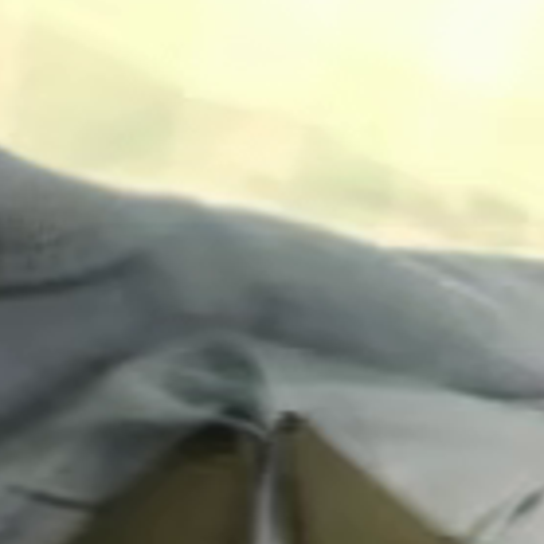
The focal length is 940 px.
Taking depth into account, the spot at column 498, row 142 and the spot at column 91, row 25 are 149mm apart.
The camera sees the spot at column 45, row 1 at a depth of 175mm.
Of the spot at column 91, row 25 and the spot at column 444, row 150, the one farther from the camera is the spot at column 444, row 150.
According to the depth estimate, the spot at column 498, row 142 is 290mm from the camera.
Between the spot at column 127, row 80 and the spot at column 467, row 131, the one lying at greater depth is the spot at column 467, row 131.
